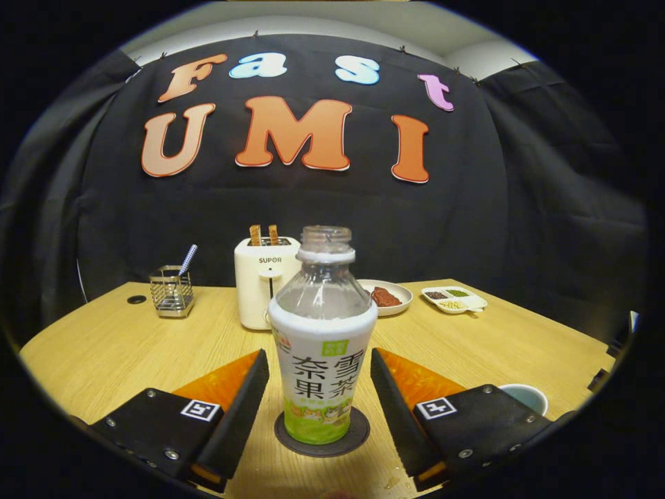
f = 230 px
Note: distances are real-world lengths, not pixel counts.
Q1. distance the spot at pixel (188, 226) and the spot at pixel (460, 308)
Roughly is fine.
A1. Around 74 centimetres, point to point.

Q2. distance the spot at pixel (286, 233) and the spot at pixel (236, 350)
Roughly is fine.
A2. Around 39 centimetres, point to point.

Q3. distance the spot at pixel (226, 174) and the spot at pixel (238, 134)
Roughly is fine.
A3. Around 14 centimetres, point to point.

Q4. The spot at pixel (267, 109) is less than 80 centimetres from camera, true? Answer yes or no.
A4. yes

Q5. camera-to-spot at pixel (188, 226) minus camera-to-spot at pixel (236, 350)? Roughly is fine.
A5. By about 27 centimetres.

Q6. Please report the distance between the lens and the spot at pixel (286, 233). Roughly is fine.
A6. That's 60 centimetres.

Q7. what depth is the spot at pixel (460, 308) at
Roughly is fine.
A7. 43 centimetres from the camera.

